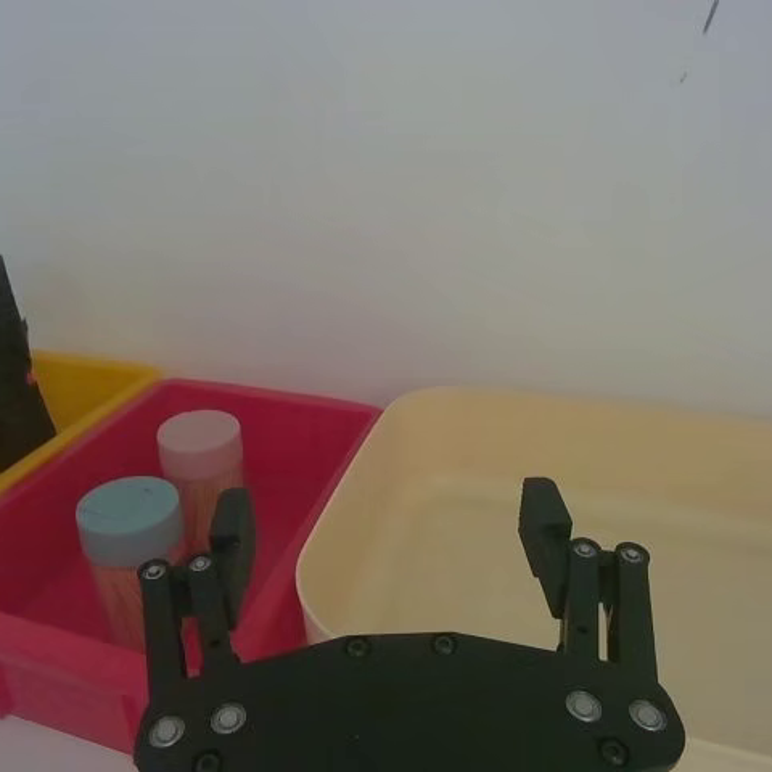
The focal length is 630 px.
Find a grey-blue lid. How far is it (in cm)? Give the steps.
Pixel: (127, 518)
Edges: (78, 532), (179, 512)
Size in the image = sqrt((179 - 78)**2 + (532 - 512)**2) = 103 px
True size ~ 4.7 cm
Depth = focal length * true size / size in the image = 630 * 4.7 / 103 = 28.7 cm
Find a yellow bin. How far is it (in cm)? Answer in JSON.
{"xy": [86, 390], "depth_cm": 50.9}
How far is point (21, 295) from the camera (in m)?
0.548
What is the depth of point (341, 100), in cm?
40.1
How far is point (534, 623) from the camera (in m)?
0.355
